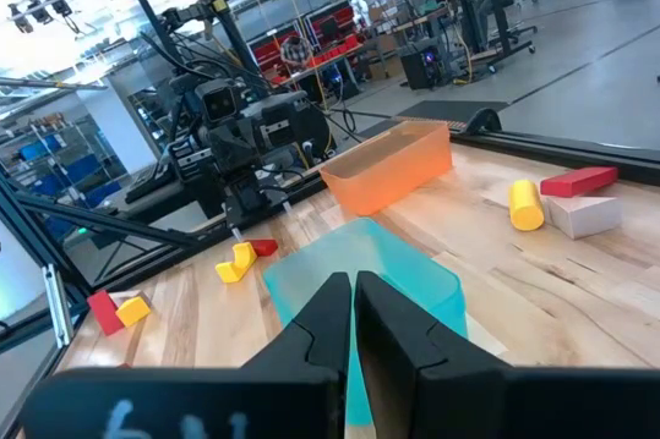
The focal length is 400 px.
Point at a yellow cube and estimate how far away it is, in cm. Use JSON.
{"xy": [134, 309], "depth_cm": 59.8}
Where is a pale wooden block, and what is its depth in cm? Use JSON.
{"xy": [585, 217], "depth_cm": 35.0}
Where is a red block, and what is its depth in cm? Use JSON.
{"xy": [588, 177], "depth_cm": 38.1}
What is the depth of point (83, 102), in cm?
429.8
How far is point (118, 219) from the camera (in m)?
0.737
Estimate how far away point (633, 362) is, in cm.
24.4
